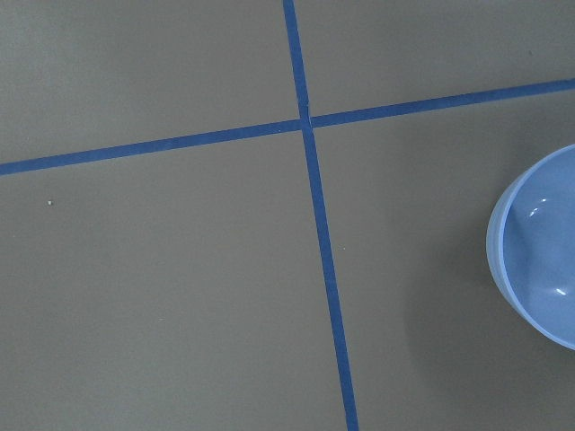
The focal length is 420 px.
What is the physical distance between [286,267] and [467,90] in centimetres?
22.3

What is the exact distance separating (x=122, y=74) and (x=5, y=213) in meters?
0.16

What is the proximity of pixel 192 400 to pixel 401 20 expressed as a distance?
383 mm

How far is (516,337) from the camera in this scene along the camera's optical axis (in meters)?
0.36

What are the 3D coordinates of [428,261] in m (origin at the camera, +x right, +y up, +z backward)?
(0.123, -0.039, -0.365)

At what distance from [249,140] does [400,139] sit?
5.24 inches

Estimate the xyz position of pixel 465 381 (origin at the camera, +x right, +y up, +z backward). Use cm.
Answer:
(15.5, -14.3, -36.3)

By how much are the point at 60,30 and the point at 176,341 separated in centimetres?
29.8

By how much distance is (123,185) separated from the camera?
1.214ft

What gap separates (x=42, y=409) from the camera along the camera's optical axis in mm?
368

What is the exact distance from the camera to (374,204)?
36.7 centimetres

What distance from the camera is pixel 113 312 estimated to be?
36.8 centimetres

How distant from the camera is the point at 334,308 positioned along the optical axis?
1.198ft

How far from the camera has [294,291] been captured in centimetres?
36.6

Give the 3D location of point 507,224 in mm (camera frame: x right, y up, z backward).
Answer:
(188, -6, -356)

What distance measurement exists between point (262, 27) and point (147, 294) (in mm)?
258

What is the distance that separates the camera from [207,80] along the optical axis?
0.37 metres

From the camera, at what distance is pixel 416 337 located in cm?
36.4
